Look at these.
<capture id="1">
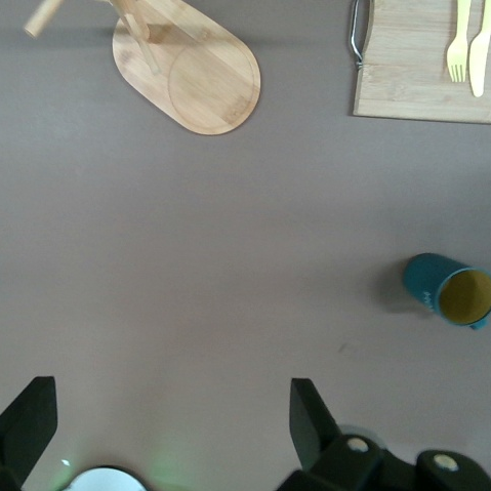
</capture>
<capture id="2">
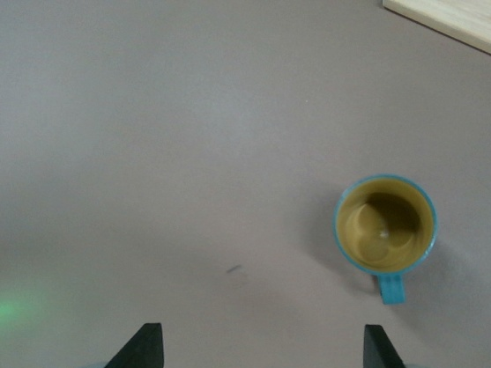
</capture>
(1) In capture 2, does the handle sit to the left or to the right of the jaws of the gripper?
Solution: right
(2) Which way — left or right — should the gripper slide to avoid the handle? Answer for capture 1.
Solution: right
